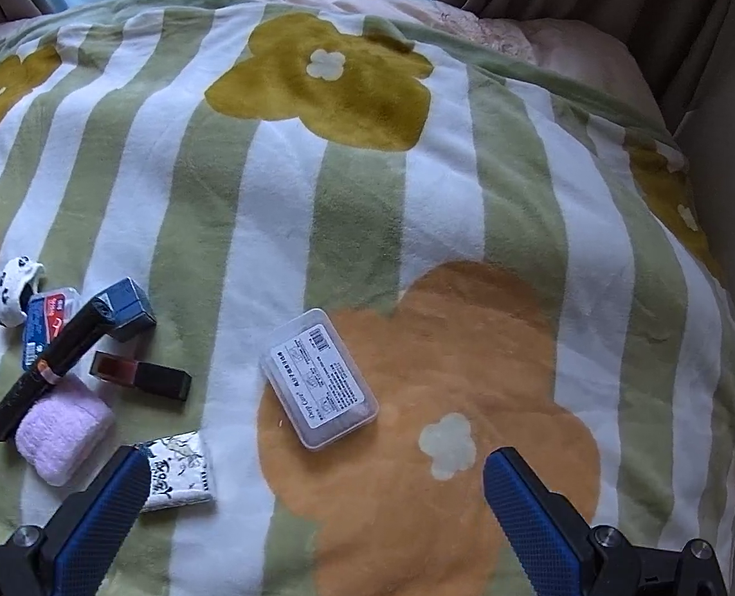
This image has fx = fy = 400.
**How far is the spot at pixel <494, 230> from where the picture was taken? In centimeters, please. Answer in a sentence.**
It's about 29.1 cm away.

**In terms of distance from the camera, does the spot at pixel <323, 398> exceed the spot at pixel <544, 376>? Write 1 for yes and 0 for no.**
0

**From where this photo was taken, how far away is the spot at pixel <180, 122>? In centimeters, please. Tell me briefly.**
Around 31.8 cm.

